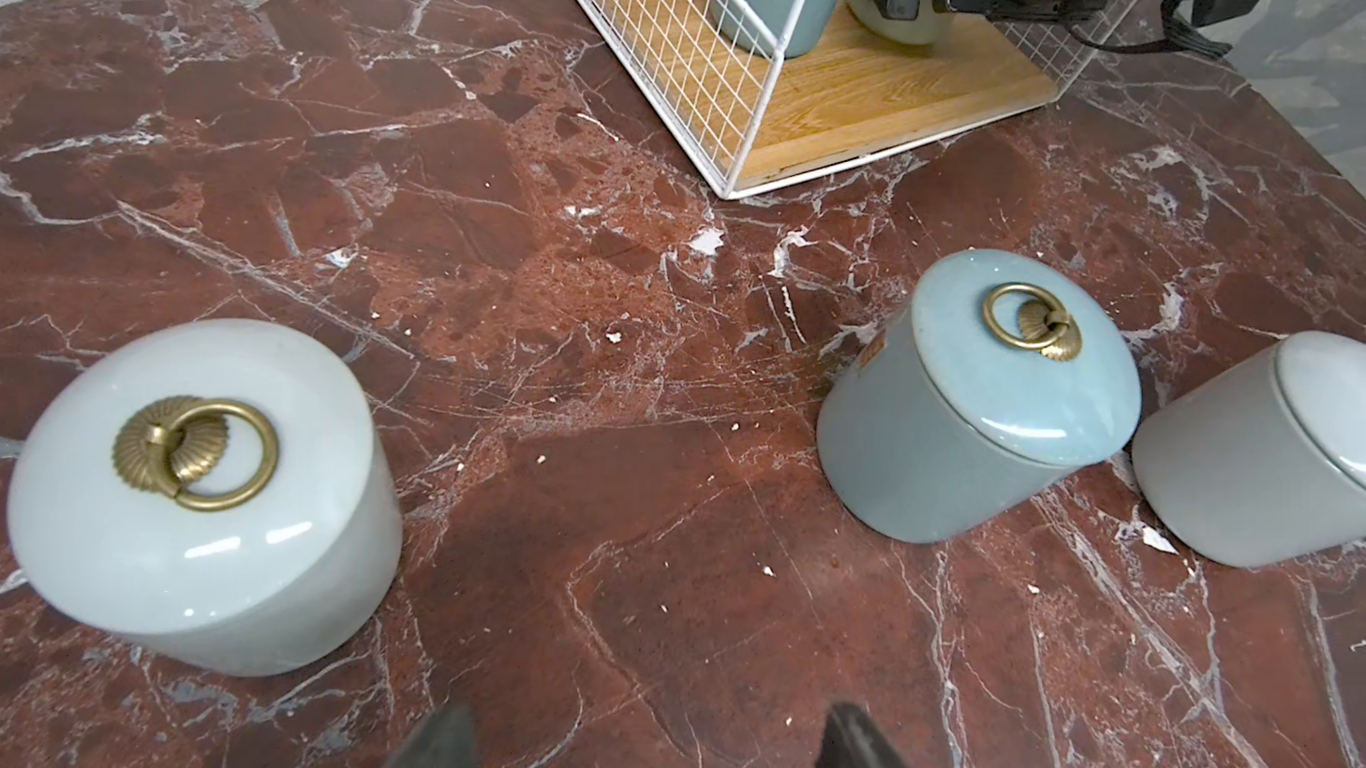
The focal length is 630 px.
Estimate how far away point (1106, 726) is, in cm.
24.4
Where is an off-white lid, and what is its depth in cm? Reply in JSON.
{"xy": [147, 567], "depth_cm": 13.1}
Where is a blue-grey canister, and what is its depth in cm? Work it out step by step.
Position in the image: (990, 395)
Edge pixels: (915, 291), (1022, 500)
Apparent span = √((1022 − 915)² + (500 − 291)²) = 235 px
Actual span ≈ 7.6 cm
Distance from the camera = focal length × actual span ÷ apparent span = 630 × 7.6 ÷ 235 = 20.4 cm
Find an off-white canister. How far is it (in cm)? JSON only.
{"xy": [1315, 450], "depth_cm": 23.5}
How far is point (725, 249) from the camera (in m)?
0.32
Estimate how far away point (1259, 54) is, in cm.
61.0
